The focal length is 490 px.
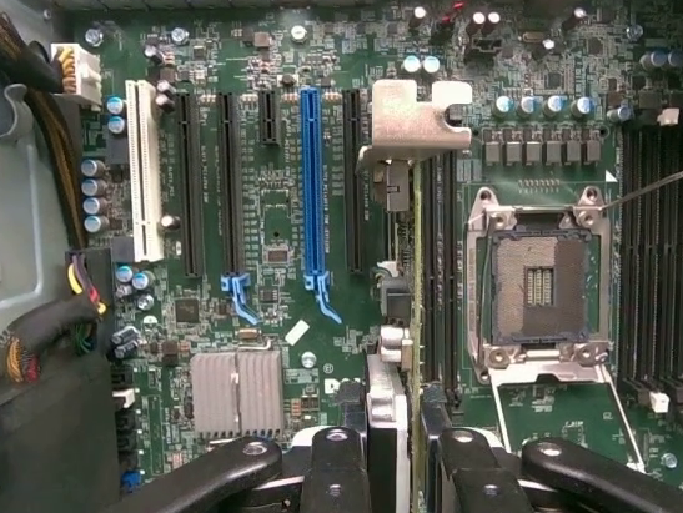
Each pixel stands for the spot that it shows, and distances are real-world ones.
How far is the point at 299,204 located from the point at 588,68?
163 mm

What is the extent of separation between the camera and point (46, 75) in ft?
0.632

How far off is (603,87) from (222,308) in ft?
0.740

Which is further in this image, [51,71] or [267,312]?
[267,312]

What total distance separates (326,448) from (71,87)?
201 millimetres

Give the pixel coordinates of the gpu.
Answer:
(413, 268)

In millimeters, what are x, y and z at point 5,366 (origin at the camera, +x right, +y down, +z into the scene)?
(-126, 41, 188)

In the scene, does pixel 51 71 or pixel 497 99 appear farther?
pixel 497 99

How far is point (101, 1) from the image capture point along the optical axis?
0.762 ft

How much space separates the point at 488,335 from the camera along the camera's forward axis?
0.833 ft

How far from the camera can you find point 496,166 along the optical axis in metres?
0.247

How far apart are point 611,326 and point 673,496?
19.1 cm

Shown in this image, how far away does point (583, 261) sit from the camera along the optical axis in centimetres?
25.0

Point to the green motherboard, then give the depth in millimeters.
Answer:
(262, 318), 255 millimeters

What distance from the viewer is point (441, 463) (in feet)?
0.345

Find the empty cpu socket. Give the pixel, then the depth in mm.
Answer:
[542, 275], 252 mm

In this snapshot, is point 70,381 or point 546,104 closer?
point 70,381

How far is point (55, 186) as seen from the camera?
0.785 ft

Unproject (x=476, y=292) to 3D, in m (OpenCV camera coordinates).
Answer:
(0.070, 0.019, 0.252)

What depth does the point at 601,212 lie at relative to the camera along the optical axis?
0.247 meters
